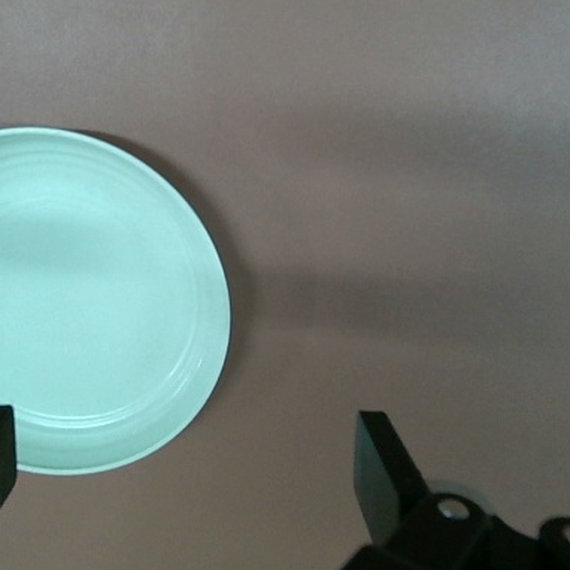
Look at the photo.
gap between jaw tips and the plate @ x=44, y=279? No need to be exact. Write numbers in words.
Nineteen centimetres.
